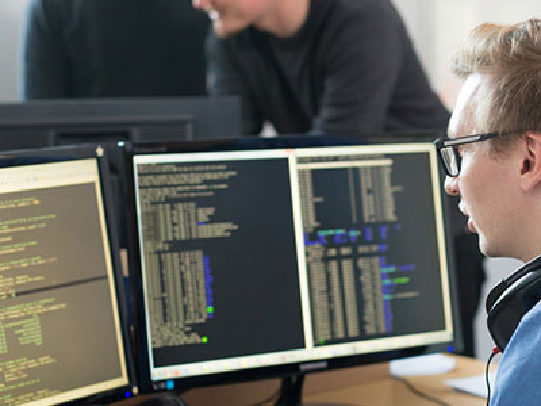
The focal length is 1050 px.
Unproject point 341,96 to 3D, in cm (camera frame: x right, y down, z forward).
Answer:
(16, -24, 240)

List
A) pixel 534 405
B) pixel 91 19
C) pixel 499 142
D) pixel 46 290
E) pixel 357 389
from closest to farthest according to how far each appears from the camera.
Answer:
1. pixel 534 405
2. pixel 499 142
3. pixel 46 290
4. pixel 357 389
5. pixel 91 19

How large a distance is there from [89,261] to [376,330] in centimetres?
43

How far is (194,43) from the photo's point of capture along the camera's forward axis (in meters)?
3.17

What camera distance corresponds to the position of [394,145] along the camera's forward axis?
152cm

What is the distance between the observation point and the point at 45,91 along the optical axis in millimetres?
2975

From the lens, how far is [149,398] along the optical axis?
56.1 inches

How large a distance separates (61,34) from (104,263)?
5.85ft

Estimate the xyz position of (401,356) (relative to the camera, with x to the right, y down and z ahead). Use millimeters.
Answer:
(189, 223, 1515)

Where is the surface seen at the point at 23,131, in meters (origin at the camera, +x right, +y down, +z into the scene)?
(-0.39, -0.11, 1.69)

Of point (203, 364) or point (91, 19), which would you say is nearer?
point (203, 364)

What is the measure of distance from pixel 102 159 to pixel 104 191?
0.04m

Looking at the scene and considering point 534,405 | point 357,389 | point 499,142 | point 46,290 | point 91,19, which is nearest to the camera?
point 534,405

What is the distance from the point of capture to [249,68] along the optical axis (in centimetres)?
263

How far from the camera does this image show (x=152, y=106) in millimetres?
1806

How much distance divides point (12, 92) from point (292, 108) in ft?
4.71

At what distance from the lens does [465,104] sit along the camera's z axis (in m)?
1.14

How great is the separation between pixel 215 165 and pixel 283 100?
1.23m

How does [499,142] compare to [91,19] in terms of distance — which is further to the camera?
[91,19]

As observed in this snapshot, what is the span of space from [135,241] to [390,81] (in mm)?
1181

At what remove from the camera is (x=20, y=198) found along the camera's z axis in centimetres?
126

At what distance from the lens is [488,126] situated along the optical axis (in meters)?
1.10

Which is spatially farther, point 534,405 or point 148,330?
point 148,330
